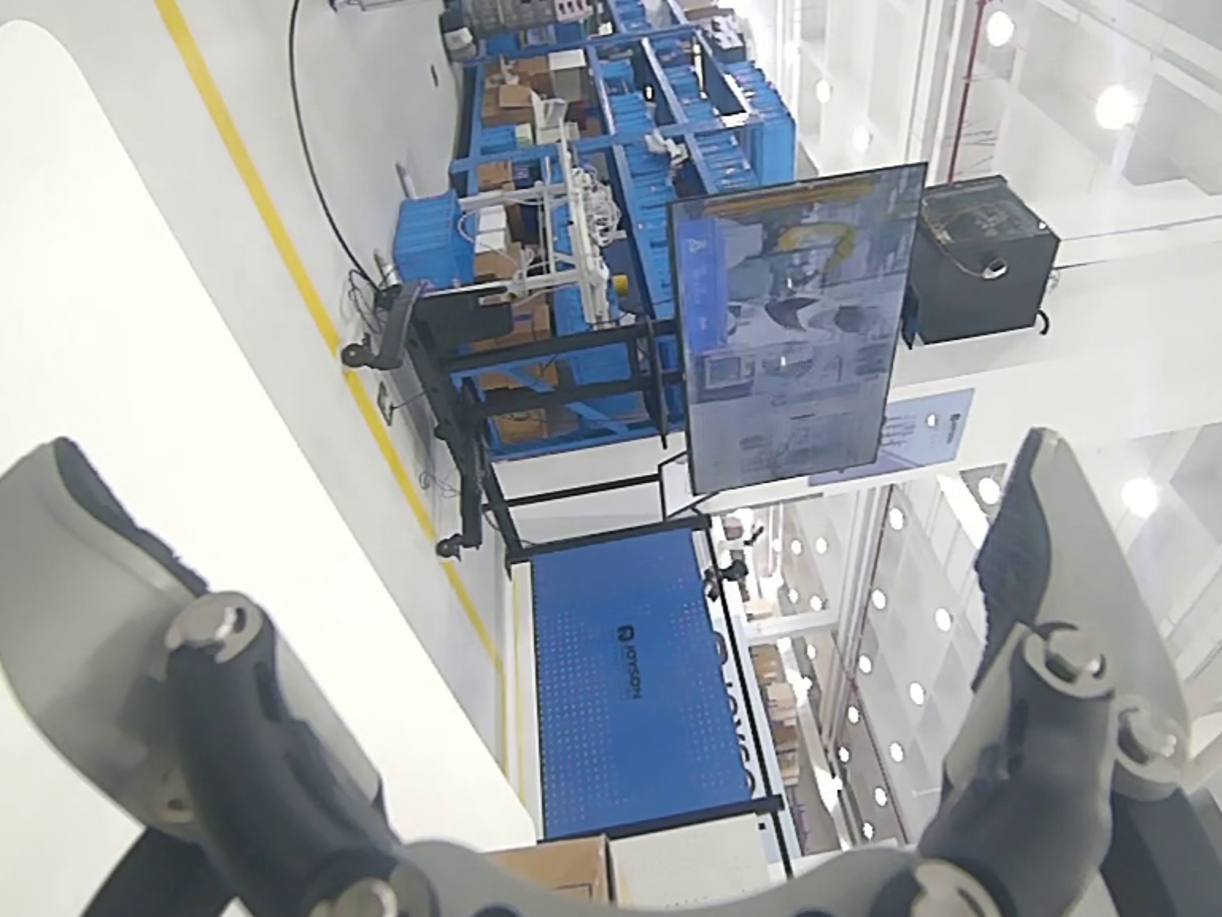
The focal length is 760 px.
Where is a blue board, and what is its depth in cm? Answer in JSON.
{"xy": [630, 685], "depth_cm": 369.9}
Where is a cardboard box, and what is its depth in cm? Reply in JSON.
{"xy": [566, 866], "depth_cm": 38.1}
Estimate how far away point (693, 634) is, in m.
3.849
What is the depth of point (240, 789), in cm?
6.9
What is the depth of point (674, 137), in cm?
402.9
